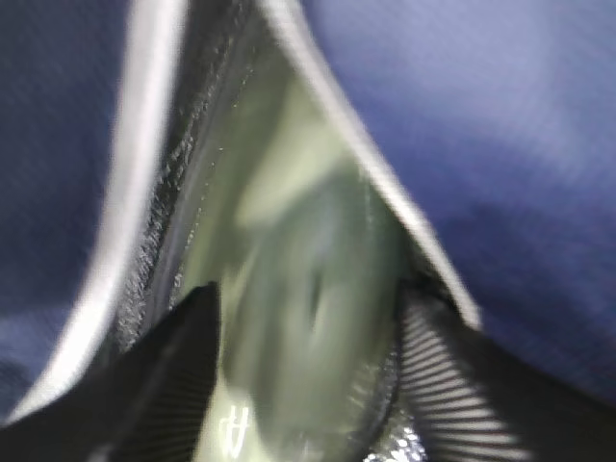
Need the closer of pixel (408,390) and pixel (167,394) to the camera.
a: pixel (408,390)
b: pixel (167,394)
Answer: b: pixel (167,394)
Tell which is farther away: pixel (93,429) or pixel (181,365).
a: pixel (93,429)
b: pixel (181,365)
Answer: b: pixel (181,365)
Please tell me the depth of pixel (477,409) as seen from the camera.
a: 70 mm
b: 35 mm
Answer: a: 70 mm
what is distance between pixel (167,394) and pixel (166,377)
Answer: 3 mm
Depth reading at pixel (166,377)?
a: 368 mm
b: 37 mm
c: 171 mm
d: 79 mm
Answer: d: 79 mm
